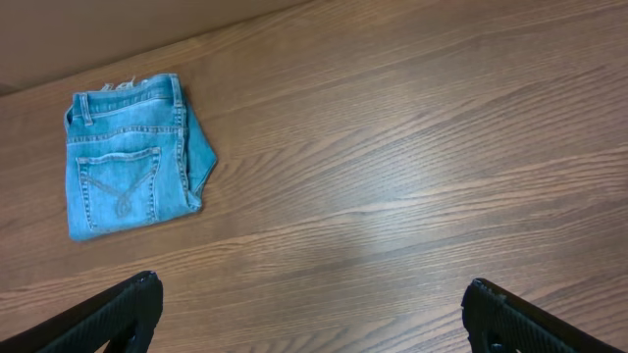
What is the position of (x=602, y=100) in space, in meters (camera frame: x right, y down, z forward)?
(0.421, -0.113, 0.462)

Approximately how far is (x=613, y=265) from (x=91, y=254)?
783mm

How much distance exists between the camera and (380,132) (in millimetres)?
501

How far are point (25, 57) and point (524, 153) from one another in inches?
32.71

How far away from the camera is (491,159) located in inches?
18.47

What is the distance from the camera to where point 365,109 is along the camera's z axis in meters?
0.511

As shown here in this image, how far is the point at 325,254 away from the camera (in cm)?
47.8

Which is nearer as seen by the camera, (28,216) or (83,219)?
(83,219)

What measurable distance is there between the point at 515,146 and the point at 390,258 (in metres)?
0.248

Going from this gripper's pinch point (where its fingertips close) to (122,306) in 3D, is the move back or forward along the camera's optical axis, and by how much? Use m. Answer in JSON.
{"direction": "back", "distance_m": 0.019}

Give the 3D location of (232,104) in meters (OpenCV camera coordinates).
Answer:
(-0.143, -0.126, 0.547)

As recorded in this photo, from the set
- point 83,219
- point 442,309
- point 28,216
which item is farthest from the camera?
point 28,216

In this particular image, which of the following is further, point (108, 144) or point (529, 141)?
point (108, 144)

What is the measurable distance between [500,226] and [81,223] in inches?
24.92

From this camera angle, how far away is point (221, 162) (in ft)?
1.738

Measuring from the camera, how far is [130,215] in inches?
19.51

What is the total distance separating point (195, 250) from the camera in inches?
19.97

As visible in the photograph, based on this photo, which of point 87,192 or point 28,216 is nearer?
point 87,192

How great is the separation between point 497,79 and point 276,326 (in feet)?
1.649

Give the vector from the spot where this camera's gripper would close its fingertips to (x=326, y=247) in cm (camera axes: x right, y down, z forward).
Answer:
(1.7, 7.2, 38.4)

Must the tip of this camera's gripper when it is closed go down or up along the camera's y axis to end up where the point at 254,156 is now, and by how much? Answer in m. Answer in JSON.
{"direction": "up", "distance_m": 0.068}

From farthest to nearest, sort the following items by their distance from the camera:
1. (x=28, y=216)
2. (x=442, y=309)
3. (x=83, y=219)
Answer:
(x=28, y=216) > (x=83, y=219) > (x=442, y=309)

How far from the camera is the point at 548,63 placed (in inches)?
19.02

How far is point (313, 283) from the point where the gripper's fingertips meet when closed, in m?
0.397

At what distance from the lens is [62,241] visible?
1.784 feet

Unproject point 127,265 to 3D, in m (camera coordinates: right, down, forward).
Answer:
(-0.309, 0.144, 0.519)

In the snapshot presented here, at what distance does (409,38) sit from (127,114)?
0.472 meters
